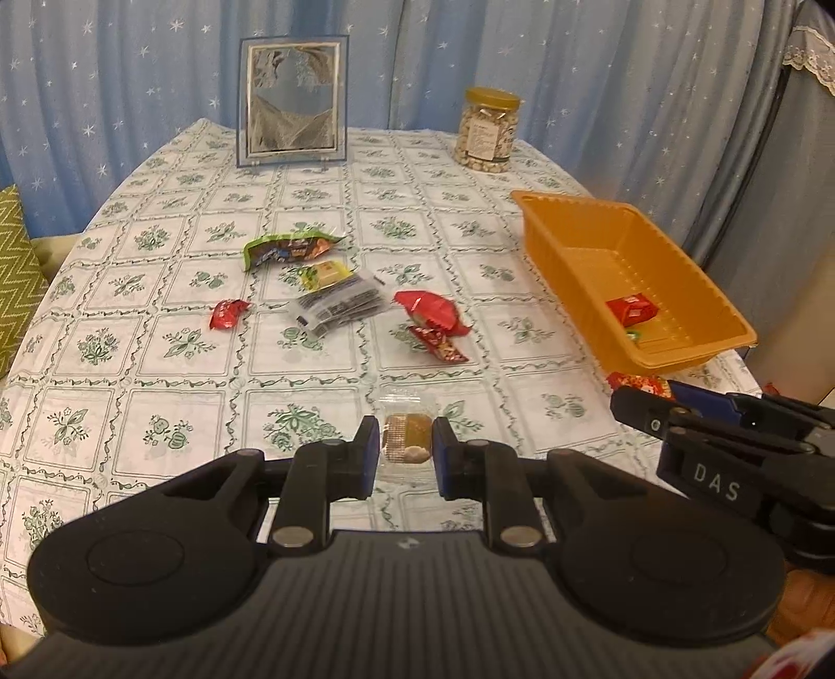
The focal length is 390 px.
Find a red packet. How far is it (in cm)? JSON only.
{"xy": [630, 309], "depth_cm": 35.9}
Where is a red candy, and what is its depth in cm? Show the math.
Location: (433, 312)
Edge pixels: (427, 327), (437, 295)
Size in pixels = √((437 - 427)² + (327 - 295)²) = 34 px
Actual size ≈ 2.6 cm
Depth = focal length · actual size / size in pixels = 390 · 2.6 / 34 = 29.8 cm
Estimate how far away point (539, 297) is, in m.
0.394
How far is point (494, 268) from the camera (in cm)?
42.1
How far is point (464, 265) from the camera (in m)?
0.418
